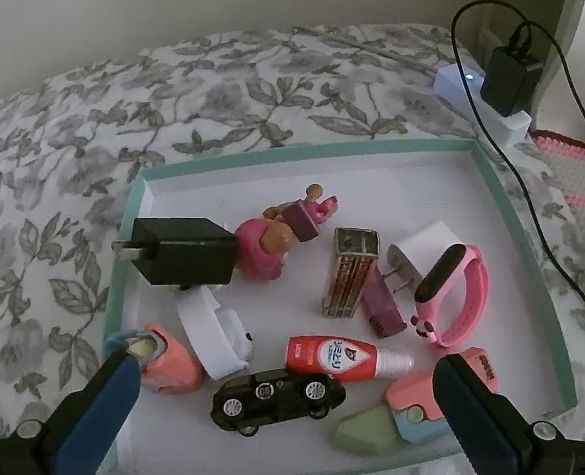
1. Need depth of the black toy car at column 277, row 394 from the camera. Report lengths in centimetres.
17.1 centimetres.
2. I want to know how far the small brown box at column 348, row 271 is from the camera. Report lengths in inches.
6.6 inches.
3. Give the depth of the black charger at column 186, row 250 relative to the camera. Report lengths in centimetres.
17.6 centimetres.
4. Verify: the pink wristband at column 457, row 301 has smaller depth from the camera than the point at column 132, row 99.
Yes.
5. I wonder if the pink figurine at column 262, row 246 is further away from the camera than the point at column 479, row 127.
No.
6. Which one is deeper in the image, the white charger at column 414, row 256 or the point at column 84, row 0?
The point at column 84, row 0.
